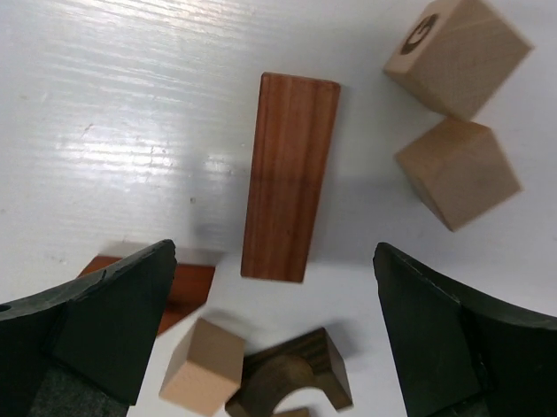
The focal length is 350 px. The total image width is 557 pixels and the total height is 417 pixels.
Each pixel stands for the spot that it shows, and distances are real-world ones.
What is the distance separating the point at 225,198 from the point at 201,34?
6.8 centimetres

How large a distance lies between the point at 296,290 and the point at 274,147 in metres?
0.081

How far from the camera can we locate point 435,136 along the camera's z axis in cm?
14.0

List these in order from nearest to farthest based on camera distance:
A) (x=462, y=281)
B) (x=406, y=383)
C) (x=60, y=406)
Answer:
(x=60, y=406), (x=406, y=383), (x=462, y=281)

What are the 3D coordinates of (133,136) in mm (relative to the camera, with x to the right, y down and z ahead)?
(-61, -30, 148)

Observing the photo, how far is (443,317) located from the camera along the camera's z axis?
8.3cm

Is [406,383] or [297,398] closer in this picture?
[406,383]

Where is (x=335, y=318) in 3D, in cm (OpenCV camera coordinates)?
(3.1, 6.0, 18.9)

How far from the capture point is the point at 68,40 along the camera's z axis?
0.133m

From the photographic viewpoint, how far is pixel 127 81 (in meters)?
0.139

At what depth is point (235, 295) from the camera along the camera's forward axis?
0.182 m

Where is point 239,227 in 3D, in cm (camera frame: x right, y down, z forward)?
(-1.8, 0.9, 16.6)

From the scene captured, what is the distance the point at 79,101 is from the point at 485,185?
163 millimetres

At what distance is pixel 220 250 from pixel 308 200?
0.177 feet

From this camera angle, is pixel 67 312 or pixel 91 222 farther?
pixel 91 222

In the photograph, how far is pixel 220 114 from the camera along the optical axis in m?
0.145

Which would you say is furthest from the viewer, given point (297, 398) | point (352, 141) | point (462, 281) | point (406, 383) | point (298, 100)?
point (297, 398)

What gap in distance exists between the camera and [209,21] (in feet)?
0.429

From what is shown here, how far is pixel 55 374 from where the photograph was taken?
0.076 m

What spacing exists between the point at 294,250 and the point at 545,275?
138mm

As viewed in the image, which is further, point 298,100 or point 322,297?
point 322,297

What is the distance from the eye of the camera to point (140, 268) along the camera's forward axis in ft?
0.386

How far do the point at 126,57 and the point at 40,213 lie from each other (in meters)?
0.084
